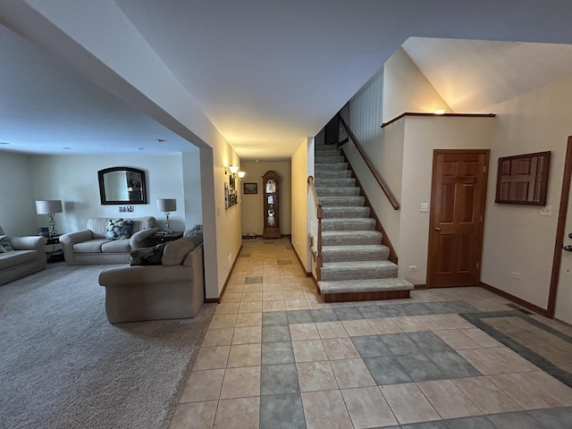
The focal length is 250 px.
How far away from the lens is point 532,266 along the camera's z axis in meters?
3.01

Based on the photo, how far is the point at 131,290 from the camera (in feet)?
9.16

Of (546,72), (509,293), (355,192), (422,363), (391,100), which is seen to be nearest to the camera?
(422,363)

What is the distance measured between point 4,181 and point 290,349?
6.54 m

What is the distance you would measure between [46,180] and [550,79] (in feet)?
29.1

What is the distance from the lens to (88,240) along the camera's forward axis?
515 centimetres

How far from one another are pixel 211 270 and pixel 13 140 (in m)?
3.99

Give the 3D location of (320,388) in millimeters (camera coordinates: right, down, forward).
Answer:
(263, 1327, 1872)

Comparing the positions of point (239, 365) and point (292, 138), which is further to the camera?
point (292, 138)

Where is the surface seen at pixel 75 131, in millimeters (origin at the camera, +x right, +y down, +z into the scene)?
(-2982, -1171, 3475)

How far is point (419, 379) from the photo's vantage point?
195 centimetres

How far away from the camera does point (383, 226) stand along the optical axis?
160 inches

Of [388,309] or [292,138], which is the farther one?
[292,138]

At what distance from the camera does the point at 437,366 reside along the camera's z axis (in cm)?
208

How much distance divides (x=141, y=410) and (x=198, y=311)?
4.45 ft

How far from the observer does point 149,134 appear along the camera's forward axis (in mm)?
3680

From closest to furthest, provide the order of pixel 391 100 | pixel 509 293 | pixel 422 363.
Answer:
pixel 422 363 < pixel 509 293 < pixel 391 100

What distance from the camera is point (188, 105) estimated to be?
7.03ft

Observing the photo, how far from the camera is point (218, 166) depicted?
3.45 m

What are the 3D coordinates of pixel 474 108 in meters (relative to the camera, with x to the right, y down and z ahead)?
(2.92, -1.64, 3.81)

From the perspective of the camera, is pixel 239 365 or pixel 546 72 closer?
pixel 239 365

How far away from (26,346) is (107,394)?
4.44ft

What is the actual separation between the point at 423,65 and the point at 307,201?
2.91m
